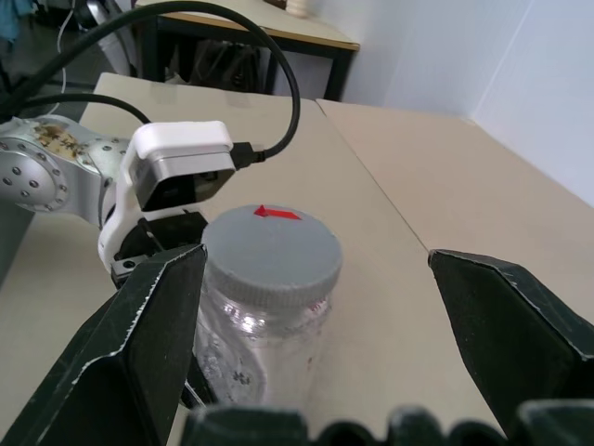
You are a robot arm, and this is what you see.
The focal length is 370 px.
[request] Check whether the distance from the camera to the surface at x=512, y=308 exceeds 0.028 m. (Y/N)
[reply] Y.
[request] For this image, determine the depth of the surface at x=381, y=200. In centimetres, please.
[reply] 47.7
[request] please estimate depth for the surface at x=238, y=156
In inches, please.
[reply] 7.5
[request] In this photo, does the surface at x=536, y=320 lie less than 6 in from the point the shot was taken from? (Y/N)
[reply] Y.
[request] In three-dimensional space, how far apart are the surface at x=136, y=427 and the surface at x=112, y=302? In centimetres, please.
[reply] 2.2
